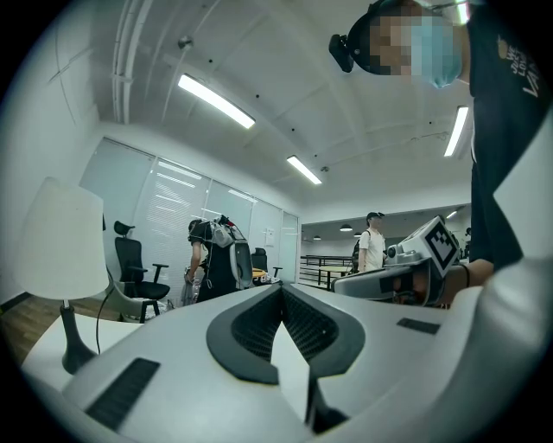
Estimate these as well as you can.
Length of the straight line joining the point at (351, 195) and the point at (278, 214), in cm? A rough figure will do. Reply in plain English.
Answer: The vector from the point at (351, 195) to the point at (278, 214) has a length of 242 centimeters.
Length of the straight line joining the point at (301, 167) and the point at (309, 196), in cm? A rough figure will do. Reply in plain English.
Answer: The vector from the point at (301, 167) to the point at (309, 196) has a length of 221 centimeters.
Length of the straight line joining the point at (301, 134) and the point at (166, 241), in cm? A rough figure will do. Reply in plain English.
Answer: The vector from the point at (301, 134) to the point at (166, 241) has a length of 344 centimeters.
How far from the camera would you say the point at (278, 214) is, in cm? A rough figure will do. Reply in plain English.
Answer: The estimated depth of the point at (278, 214) from the camera is 368 centimeters.
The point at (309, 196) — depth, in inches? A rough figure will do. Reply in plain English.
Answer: The point at (309, 196) lies at roughly 183 inches from the camera.
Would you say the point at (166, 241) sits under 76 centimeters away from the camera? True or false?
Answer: False.
